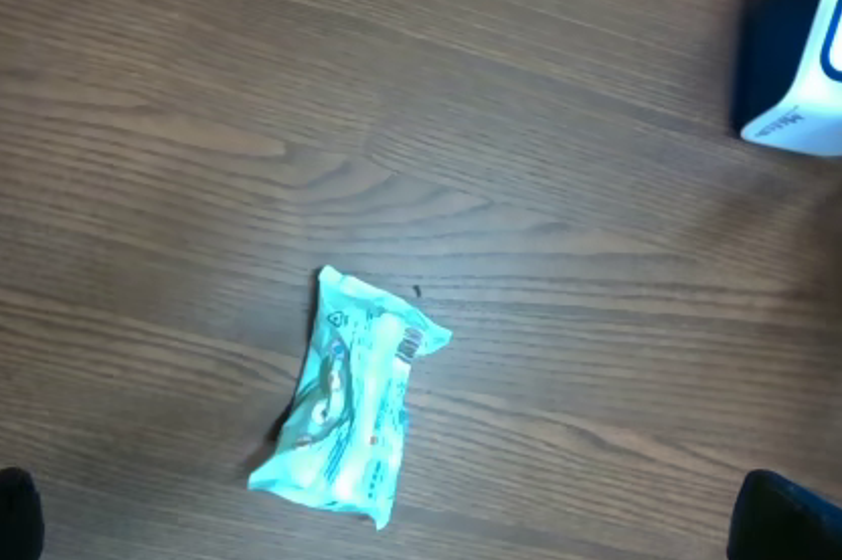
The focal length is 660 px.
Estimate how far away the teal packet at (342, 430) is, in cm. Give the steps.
Real span ≈ 12.3 cm
Edges: (316, 506), (389, 293)
Span in pixels = √((389 − 316)² + (506 − 293)²) = 225 px
Depth = focal length × real span ÷ span in pixels = 660 × 12.3 ÷ 225 = 36.1 cm
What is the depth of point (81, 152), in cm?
37.0
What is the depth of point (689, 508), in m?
0.418
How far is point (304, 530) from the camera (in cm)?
37.4
